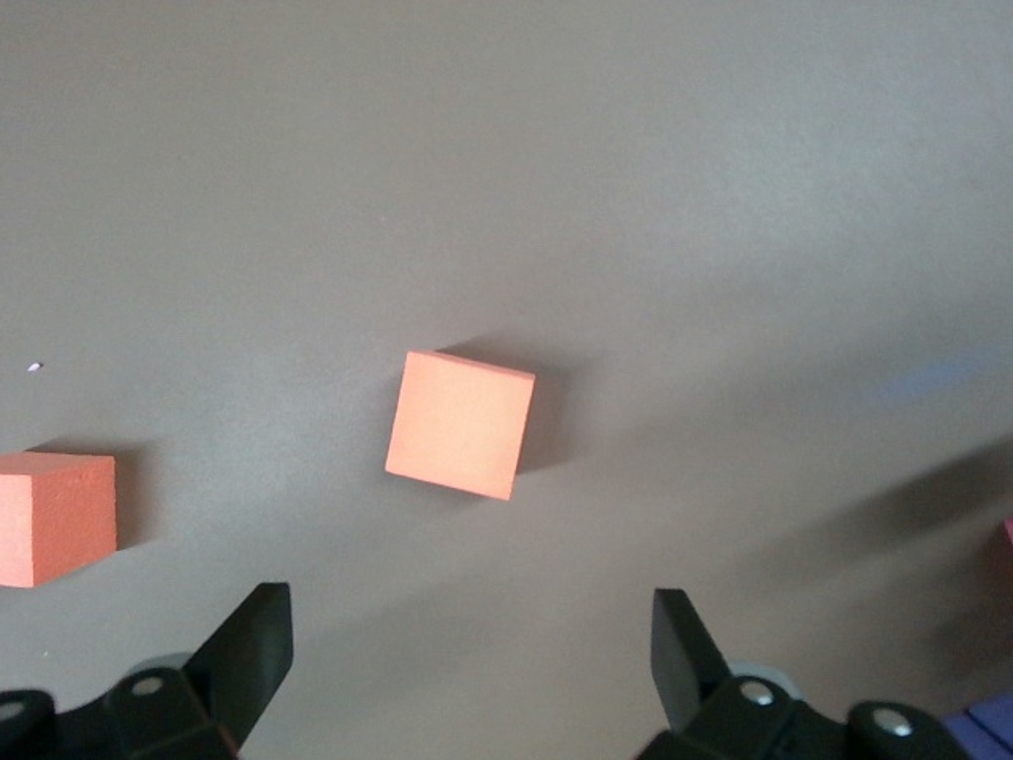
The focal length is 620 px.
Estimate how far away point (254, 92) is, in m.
0.353
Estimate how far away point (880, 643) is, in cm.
34.4
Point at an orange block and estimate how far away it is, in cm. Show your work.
Position in the image: (462, 407)
Edges: (446, 486), (472, 362)
Size in the image = sqrt((472 - 446)**2 + (486 - 362)**2) = 127 px
Real size ~ 6.1 cm
Depth = focal length * real size / size in the image = 620 * 6.1 / 127 = 29.8 cm
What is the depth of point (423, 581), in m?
0.363
